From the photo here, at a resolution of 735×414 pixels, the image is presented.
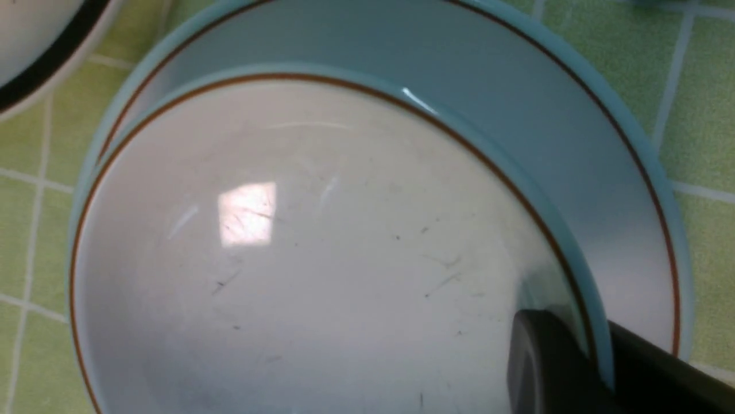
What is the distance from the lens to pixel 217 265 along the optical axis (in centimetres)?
15.0

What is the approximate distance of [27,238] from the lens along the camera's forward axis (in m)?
0.180

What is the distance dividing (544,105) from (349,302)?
0.077 meters

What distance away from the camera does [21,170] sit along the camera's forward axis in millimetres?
179

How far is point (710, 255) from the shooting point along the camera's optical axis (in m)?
0.135

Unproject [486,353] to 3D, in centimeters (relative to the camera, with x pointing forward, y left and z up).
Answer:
(13.5, -3.0, -3.6)

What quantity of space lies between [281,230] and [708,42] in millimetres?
122

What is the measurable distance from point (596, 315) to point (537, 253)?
0.021 metres

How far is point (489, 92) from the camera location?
0.144 m

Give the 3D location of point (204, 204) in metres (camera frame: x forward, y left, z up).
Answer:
(0.141, 0.045, 0.002)

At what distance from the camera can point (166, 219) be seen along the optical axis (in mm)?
144

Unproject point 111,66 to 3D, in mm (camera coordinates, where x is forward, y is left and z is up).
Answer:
(168, 83, 47)

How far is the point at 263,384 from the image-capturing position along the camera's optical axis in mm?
152

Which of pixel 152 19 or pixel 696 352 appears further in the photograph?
pixel 152 19

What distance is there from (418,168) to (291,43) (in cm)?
5.4

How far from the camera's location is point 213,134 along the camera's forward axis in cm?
12.8

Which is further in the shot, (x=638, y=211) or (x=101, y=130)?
(x=101, y=130)

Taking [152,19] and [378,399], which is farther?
[152,19]

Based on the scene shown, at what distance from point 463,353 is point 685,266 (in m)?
0.061

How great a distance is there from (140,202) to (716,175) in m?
0.151

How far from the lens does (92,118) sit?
0.562 feet
